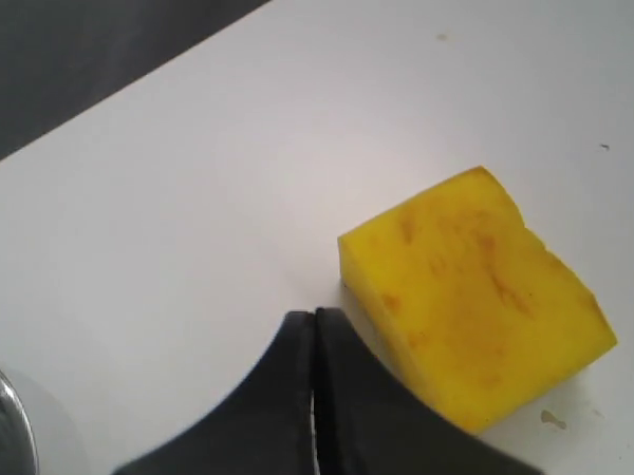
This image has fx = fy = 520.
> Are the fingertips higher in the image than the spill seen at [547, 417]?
Yes.
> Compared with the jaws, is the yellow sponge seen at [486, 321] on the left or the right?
Right, I think.
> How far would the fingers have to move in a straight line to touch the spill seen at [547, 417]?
It's 23.8 cm.
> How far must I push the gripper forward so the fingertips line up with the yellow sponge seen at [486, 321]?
Approximately 13.5 cm.
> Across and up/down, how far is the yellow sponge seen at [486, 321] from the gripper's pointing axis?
You'd move 8.9 cm to the right and 6.7 cm down.
